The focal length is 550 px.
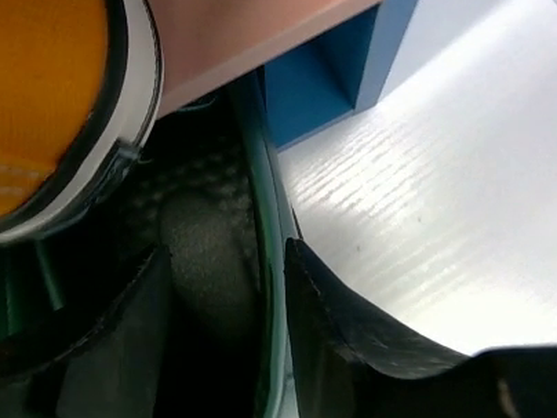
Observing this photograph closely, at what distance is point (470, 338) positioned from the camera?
24.3 cm

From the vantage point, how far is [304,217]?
251mm

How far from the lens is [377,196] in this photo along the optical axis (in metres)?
0.249

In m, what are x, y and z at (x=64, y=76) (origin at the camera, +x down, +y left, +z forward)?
(-0.019, 0.030, 0.075)

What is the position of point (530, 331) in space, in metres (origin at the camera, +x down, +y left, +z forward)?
(0.052, -0.107, 0.241)

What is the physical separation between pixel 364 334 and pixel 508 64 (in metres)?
0.202

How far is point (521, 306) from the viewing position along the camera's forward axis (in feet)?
0.793

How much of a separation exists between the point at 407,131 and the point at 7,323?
18.0cm

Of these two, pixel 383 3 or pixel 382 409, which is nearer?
pixel 382 409

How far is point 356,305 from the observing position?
10.0cm

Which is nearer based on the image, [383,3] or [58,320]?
[58,320]

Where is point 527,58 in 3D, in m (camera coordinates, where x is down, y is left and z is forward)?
(-0.067, -0.111, 0.246)

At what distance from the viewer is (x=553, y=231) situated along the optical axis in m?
0.242

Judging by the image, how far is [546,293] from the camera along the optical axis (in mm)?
241

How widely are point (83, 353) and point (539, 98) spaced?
232 millimetres

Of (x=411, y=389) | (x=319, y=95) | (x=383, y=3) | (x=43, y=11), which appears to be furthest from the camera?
(x=319, y=95)

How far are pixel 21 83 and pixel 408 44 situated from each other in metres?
0.213

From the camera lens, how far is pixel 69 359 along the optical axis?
71 mm

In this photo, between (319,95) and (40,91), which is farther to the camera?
(319,95)

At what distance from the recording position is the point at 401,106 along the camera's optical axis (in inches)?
9.83

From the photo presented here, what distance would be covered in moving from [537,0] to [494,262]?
0.392 ft

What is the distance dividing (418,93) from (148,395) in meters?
0.186

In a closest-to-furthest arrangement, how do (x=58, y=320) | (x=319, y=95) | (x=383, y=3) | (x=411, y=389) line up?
(x=411, y=389) → (x=58, y=320) → (x=383, y=3) → (x=319, y=95)
